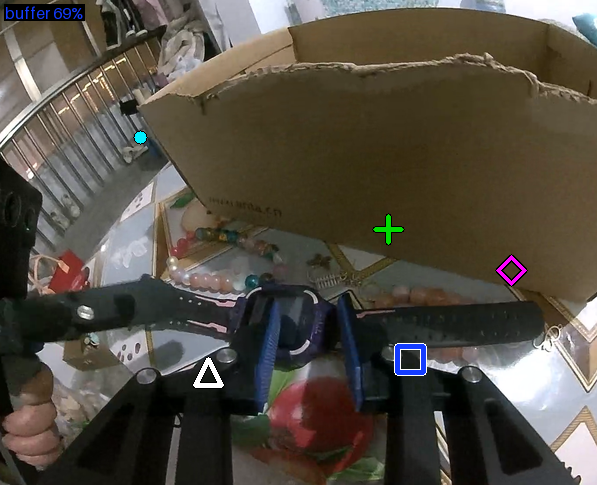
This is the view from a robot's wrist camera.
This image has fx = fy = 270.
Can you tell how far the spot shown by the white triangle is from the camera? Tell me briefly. I'd estimate 72 mm.
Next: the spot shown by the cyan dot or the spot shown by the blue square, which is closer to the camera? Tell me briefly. Pretty sure it's the spot shown by the blue square.
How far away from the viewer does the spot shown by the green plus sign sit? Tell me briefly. It's 124 mm away.
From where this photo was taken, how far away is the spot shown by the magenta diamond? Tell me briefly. Approximately 99 mm.
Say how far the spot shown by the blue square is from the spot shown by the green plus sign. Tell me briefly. Close to 67 mm.
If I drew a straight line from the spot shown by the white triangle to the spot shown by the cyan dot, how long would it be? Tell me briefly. That's roughly 2714 mm.
